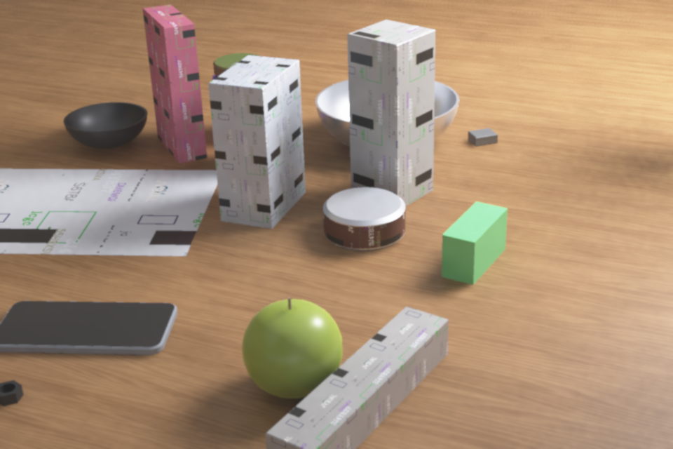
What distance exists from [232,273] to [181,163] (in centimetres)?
28.4

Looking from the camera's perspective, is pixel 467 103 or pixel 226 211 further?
pixel 467 103

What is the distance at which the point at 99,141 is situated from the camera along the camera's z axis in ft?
4.116

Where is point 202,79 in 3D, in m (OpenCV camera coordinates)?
(-0.199, -0.215, 1.511)

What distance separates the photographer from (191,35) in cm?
117.6

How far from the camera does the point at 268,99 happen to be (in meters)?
1.021

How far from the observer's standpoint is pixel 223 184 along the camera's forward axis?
1.073 m

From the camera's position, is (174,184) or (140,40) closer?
(174,184)

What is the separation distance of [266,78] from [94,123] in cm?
38.6

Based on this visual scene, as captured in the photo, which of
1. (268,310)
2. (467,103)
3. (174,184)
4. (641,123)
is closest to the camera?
(268,310)

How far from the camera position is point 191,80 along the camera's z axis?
47.19 inches

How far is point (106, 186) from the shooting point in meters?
1.184

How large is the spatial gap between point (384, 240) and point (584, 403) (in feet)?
0.969

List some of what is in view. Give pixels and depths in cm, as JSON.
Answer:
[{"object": "phone", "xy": [87, 327], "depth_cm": 90.2}, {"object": "box", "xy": [175, 82], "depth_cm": 119.2}]

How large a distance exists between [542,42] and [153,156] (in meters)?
0.694

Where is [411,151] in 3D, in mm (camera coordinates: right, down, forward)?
(81, -79, 1093)

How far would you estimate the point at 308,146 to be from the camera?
4.173 ft

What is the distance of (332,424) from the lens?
728 mm
